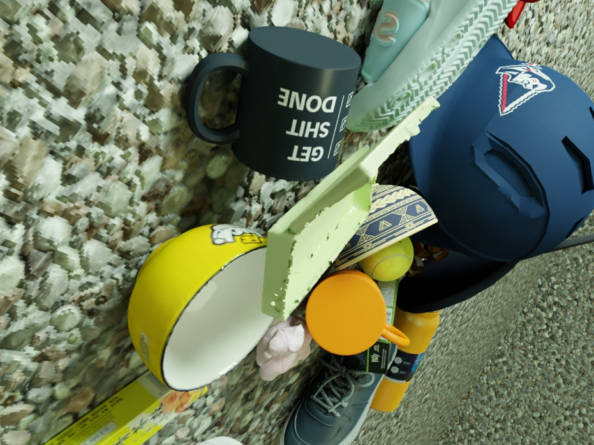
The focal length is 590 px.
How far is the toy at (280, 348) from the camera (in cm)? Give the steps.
Edge pixels: (256, 363), (308, 331)
Physical size ≈ 6.3 cm
Apparent size = √((308 - 256)² + (363 - 331)²) = 61 px
Depth = focal length · physical size / apparent size = 590 · 6.3 / 61 = 60.9 cm
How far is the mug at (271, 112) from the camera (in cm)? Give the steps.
Edge pixels: (184, 96), (353, 96)
Physical size ≈ 10.7 cm
Apparent size = 353 - 184 = 169 px
Depth = focal length · physical size / apparent size = 590 · 10.7 / 169 = 37.4 cm
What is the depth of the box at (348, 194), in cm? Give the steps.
Edge pixels: (432, 96), (262, 310)
Physical size ≈ 20.0 cm
Apparent size = √((432 - 262)² + (310 - 96)²) = 273 px
Depth = focal length · physical size / apparent size = 590 · 20.0 / 273 = 43.2 cm
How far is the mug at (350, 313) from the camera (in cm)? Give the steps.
Edge pixels: (312, 338), (408, 338)
Physical size ≈ 9.9 cm
Apparent size = 408 - 312 = 96 px
Depth = focal length · physical size / apparent size = 590 · 9.9 / 96 = 60.8 cm
